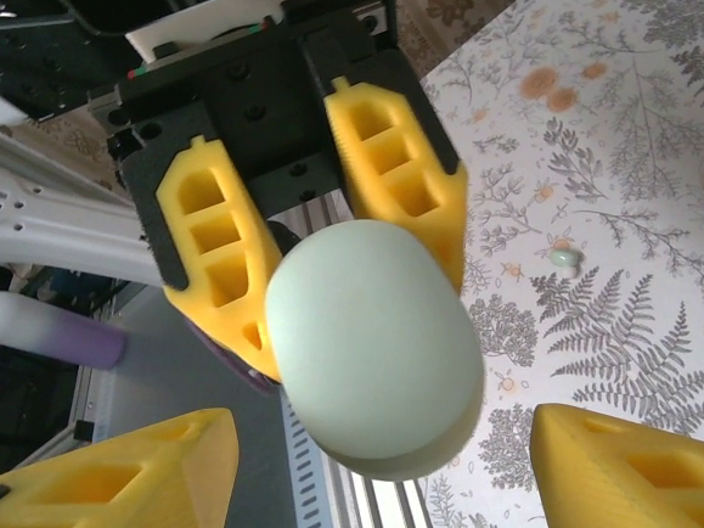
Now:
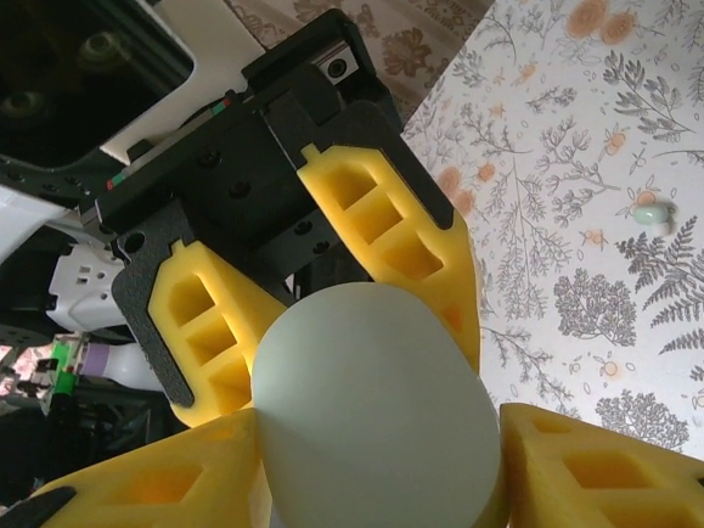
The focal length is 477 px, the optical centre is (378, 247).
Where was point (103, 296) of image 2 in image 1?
[17, 227]
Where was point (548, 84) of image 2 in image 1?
[496, 131]
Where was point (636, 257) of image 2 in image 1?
[545, 292]
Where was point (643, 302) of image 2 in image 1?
[545, 331]
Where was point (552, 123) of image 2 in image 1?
[493, 165]
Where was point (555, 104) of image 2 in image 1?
[498, 149]
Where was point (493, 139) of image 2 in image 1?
hidden
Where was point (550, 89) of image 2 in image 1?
[496, 135]
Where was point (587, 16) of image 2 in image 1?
[539, 83]
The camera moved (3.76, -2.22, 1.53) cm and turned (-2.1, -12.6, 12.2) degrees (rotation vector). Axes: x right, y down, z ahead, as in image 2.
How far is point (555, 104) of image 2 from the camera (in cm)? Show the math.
Match in image 1: (498, 149)
Lens distortion: small
Without the rotation = (498, 149) rotated by (2.1, 12.6, -12.2) degrees = (590, 85)
Shift in x = 590 - 555 = 35 px
Pixels from centre = 590 - 378 = 212 px
Depth = (focal length * move right - pixels from centre * move ahead) / shift = (477 * 3.76 - 212 * 1.53) / 35 = (1793.52 - 324.36) / 35 = 1469.16 / 35 = 42.0 cm
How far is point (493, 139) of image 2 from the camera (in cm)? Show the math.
Match in image 1: hidden, so can't triangulate
Estimated depth ≈ 48.1 cm
